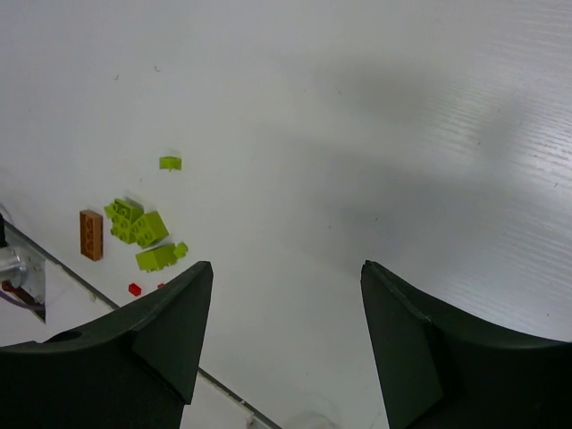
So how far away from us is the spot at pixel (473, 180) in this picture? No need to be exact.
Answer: 240 mm
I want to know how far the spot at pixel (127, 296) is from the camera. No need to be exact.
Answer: 469 mm
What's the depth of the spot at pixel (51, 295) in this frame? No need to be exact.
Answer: 563 mm
